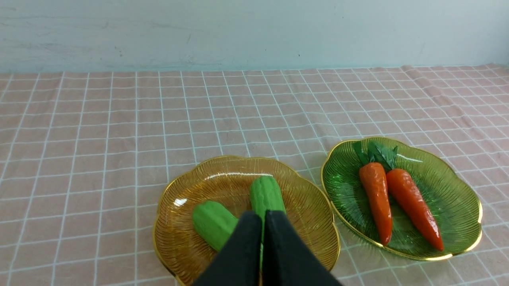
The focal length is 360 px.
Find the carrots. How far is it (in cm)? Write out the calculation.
Position in the image: (376, 199)
Edge pixels: (367, 194), (387, 189)
Span in pixels = √((387 - 367)² + (194 - 189)²) = 21 px
Real span ≈ 3.1 cm
Distance from the camera = focal length × real span / span in pixels = 360 × 3.1 / 21 = 53.1 cm
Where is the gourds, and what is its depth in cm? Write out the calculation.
Position in the image: (212, 222)
Edge pixels: (200, 236), (225, 208)
Span in pixels = √((225 - 200)² + (236 - 208)²) = 38 px
Real span ≈ 4.9 cm
Distance from the camera = focal length × real span / span in pixels = 360 × 4.9 / 38 = 46.4 cm
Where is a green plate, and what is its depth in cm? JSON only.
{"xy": [453, 194], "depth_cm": 58.9}
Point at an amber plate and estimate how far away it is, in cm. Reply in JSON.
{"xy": [310, 222], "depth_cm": 52.9}
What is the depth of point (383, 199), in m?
0.551
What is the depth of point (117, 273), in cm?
44.7
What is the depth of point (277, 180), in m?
0.562
